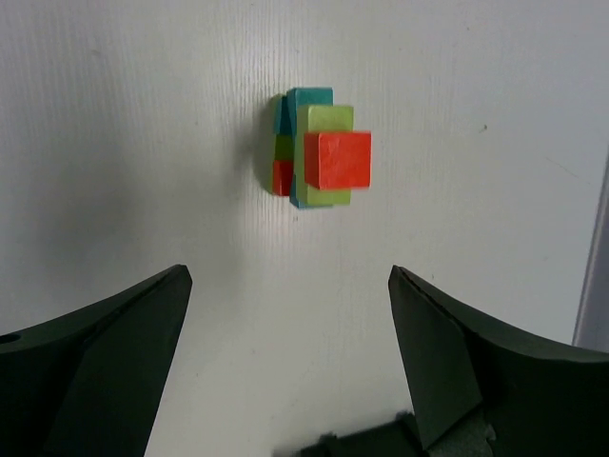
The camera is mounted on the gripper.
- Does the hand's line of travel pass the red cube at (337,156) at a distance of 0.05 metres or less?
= yes
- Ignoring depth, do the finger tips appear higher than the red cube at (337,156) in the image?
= no
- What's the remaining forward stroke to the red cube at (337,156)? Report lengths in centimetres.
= 4.8
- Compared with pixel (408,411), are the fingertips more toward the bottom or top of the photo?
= top
